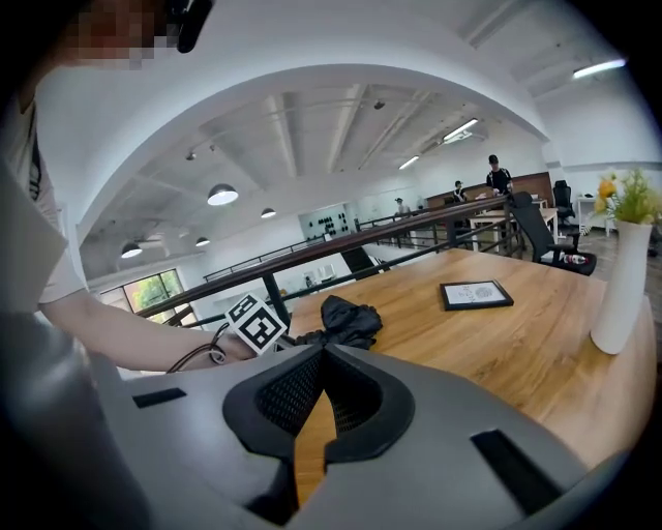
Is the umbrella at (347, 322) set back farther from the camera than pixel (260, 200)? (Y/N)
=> N.
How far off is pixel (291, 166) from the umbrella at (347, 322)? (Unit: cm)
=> Approximately 594.2cm.
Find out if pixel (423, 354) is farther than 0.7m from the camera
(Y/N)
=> N.
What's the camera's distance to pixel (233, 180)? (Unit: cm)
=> Approximately 414.8cm.
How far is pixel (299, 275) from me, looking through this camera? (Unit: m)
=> Approximately 7.197m.
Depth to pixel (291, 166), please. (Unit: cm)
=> Approximately 489.2cm.
